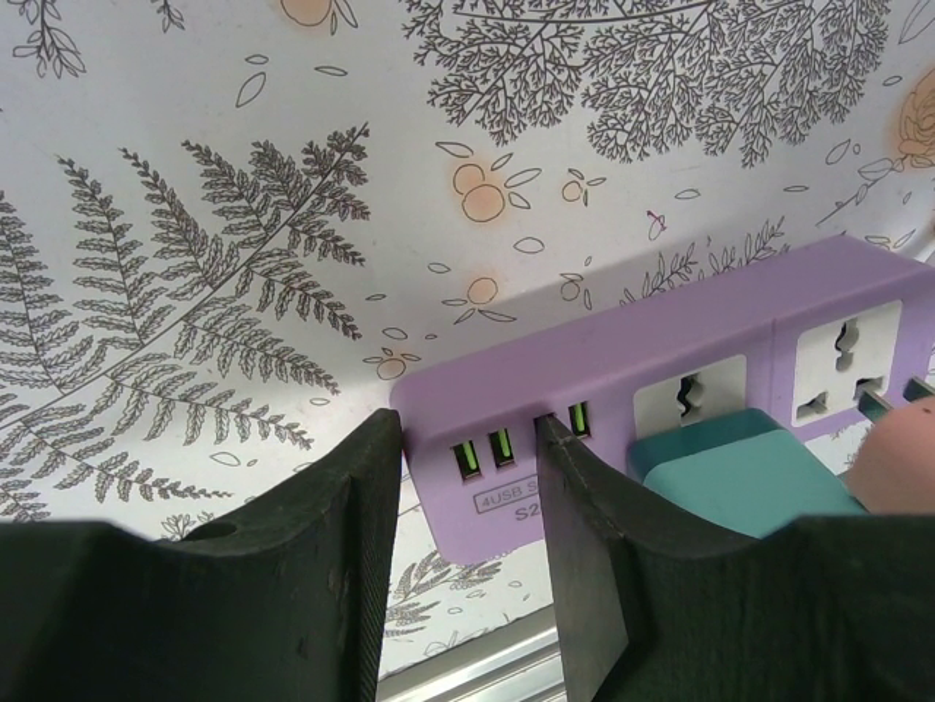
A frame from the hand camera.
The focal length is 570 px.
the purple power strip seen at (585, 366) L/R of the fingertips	right
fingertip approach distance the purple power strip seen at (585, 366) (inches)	0.5
